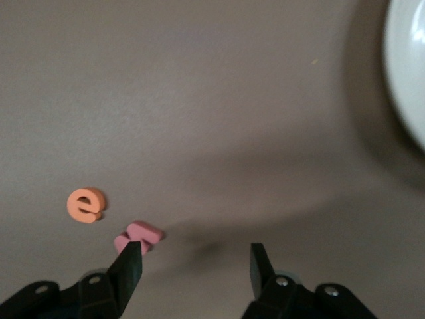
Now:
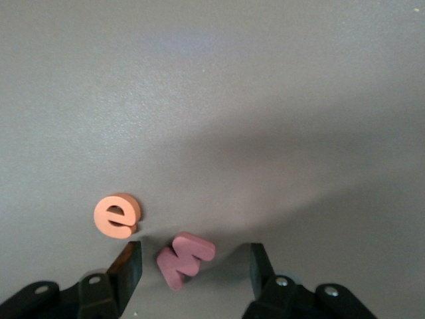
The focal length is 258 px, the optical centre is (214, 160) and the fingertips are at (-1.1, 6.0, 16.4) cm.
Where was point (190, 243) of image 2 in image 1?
[141, 229]
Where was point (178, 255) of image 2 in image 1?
[131, 238]
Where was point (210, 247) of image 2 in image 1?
[156, 232]
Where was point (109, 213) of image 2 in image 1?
[79, 202]
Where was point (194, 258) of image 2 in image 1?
[143, 241]
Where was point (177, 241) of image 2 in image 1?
[131, 227]
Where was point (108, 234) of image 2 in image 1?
[77, 219]
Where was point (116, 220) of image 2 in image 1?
[84, 208]
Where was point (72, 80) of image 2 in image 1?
[57, 98]
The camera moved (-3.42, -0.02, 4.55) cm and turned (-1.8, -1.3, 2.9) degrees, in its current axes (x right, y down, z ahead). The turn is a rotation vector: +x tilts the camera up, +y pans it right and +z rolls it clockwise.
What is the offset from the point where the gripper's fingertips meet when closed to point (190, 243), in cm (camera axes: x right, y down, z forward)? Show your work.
Match in image 1: (141, 229)
Lens distortion: small
Corrected for the turn = (141, 229) rotated by (1.8, 1.3, -2.9) degrees = (151, 223)
Shift in x = 151 − 190 = -39 px
Pixels from centre = 151 − 214 = -63 px
Depth = (focal length × move right − pixels from centre × move ahead) ÷ shift = (258 × (-3.42) − (-63) × 4.55) ÷ (-39) = (-882.36 − (-286.65)) ÷ (-39) = -595.71 ÷ (-39) = 15.3 cm
Right of the camera = (x − centre x) × depth ÷ focal length = (190 − 214) × 15.3 ÷ 258 = -1.4 cm
Down from the camera = (y − centre y) × depth ÷ focal length = (243 − 160) × 15.3 ÷ 258 = 4.9 cm
Offset = (right, down, depth) − fingertips = (-1.4, 4.9, 15.3) − (-1.1, 6.0, 16.4) = (-0.3, -1.1, -1.1) cm
Between the fingers? maybe
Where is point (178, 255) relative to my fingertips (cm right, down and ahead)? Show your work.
Match in image 1: (131, 238)
Lens distortion: small
Corrected for the turn = (131, 238) rotated by (1.8, 1.3, -2.9) degrees = (142, 233)
Shift in x = 142 − 178 = -36 px
Pixels from centre = 142 − 214 = -72 px
Depth = (focal length × move right − pixels from centre × move ahead) ÷ shift = (258 × (-3.42) − (-72) × 4.55) ÷ (-36) = (-882.36 − (-327.6)) ÷ (-36) = -554.76 ÷ (-36) = 15.4 cm
Right of the camera = (x − centre x) × depth ÷ focal length = (178 − 214) × 15.4 ÷ 258 = -2.1 cm
Down from the camera = (y − centre y) × depth ÷ focal length = (255 − 160) × 15.4 ÷ 258 = 5.7 cm
Offset = (right, down, depth) − fingertips = (-2.1, 5.7, 15.4) − (-1.1, 6.0, 16.4) = (-1.0, -0.3, -1.0) cm
Between the fingers? yes
